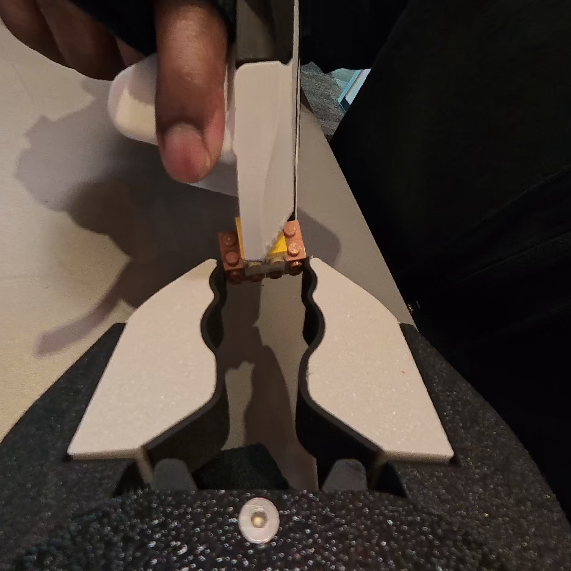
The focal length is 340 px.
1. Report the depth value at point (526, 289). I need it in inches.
8.7 inches
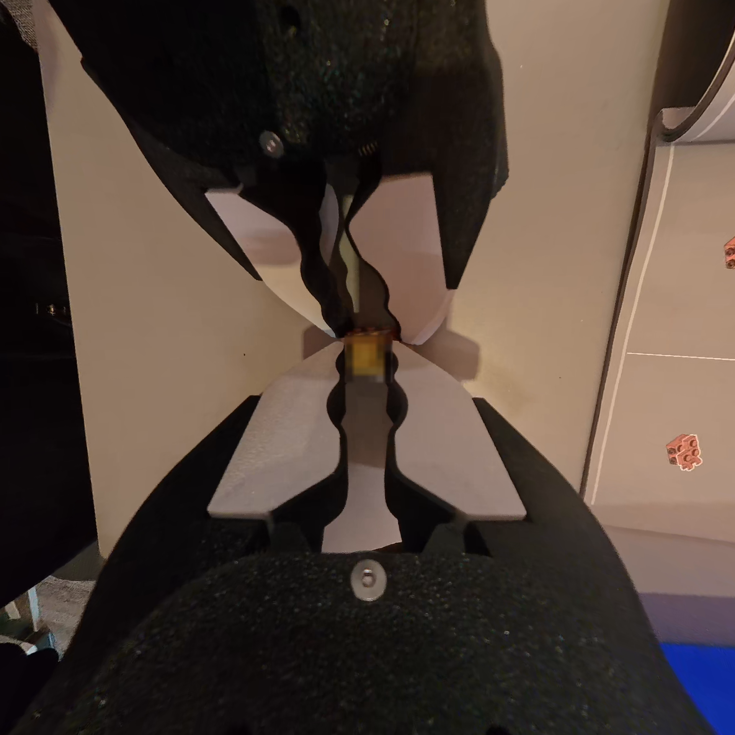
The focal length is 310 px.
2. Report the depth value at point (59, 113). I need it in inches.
7.0 inches
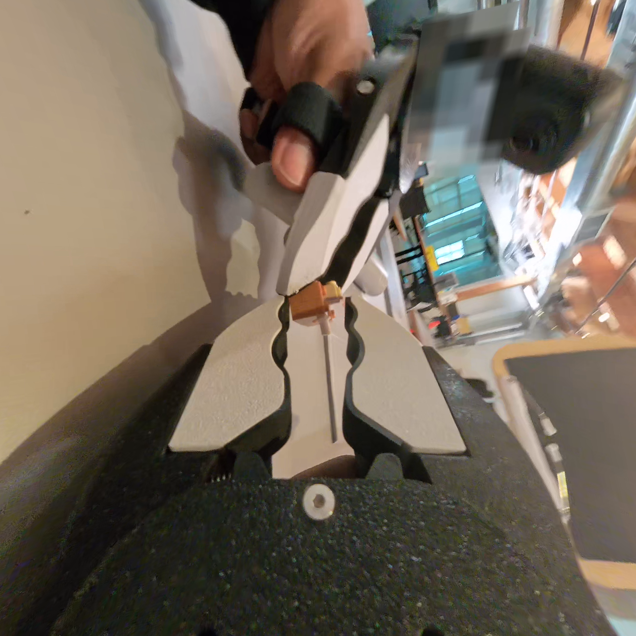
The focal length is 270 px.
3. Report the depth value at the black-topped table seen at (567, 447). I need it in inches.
16.2 inches
